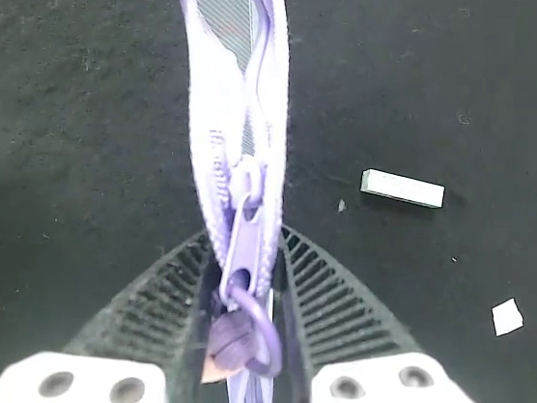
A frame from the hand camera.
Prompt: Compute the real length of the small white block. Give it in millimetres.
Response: Roughly 63 mm.

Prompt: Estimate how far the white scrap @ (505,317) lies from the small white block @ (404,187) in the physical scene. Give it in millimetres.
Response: Roughly 127 mm.

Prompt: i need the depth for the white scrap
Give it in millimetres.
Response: Roughly 332 mm.

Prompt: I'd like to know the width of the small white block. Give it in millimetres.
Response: Roughly 19 mm.

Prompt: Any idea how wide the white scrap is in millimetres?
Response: Roughly 24 mm.

